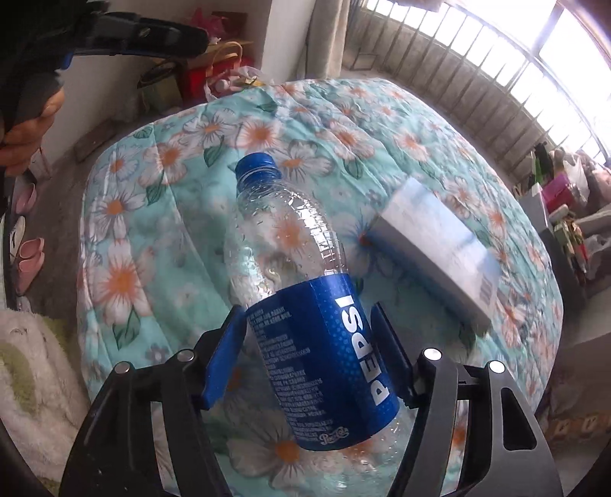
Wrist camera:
Checking: how far is point (397, 418) from my camera right now, in centimetres? Format: JSON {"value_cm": 13.4}
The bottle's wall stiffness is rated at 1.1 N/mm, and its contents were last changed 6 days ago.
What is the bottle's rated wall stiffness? 1.1 N/mm
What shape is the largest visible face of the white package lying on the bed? Rectangular
What distance separates the floral quilt near (160, 214) from the camera, in centimetres? Format: JSON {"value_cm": 16.1}
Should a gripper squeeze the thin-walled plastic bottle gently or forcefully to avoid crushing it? Gently
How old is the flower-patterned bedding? The photo can't tell me how old the bedding is.
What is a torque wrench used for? It tightens bolts or nuts to a specific torque.
